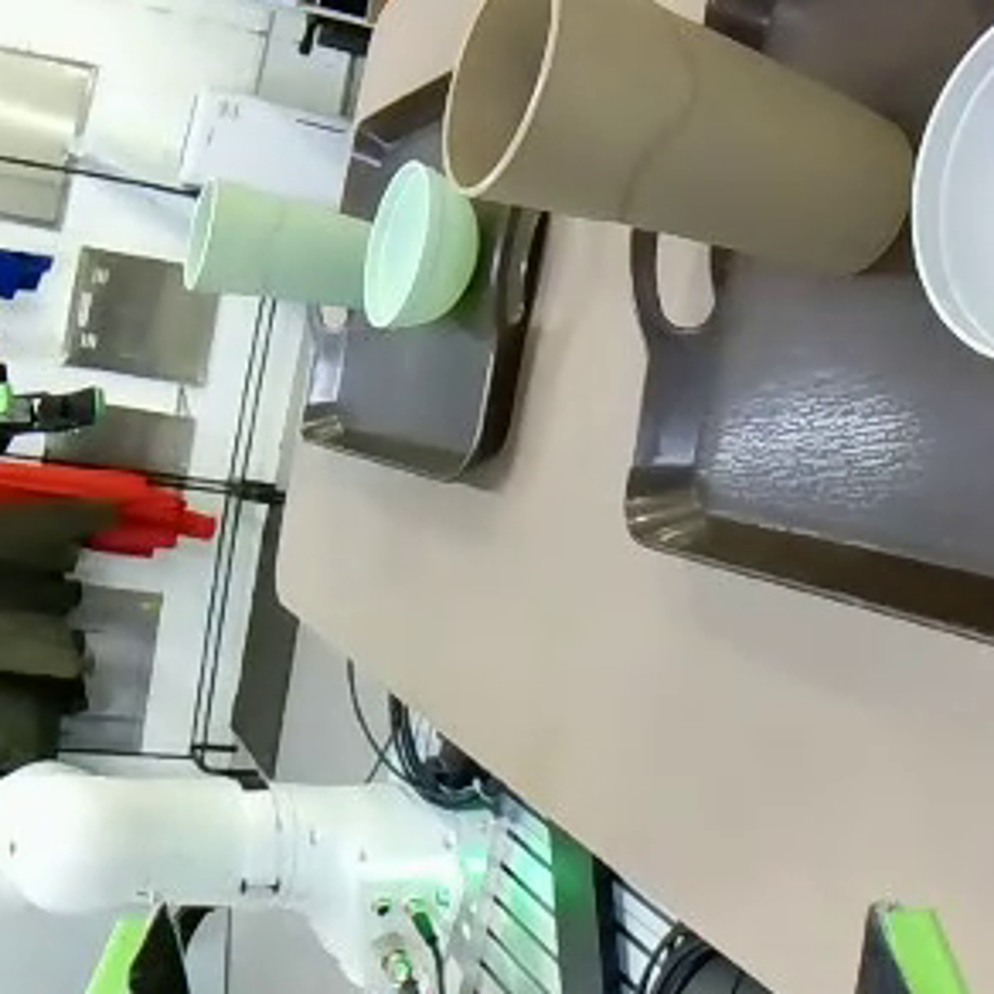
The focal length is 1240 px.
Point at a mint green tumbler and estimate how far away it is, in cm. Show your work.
Location: (263, 243)
Opposite edges: (272, 296), (283, 198)
Span in pixels = sqrt((283 - 272)**2 + (296 - 198)**2) = 99 px
True span ~ 7.3 cm
Distance = focal length * true span / span in pixels = 1240 * 7.3 / 99 = 91.4 cm
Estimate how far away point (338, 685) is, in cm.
376.0
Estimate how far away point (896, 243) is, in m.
0.44
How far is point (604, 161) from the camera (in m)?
0.38
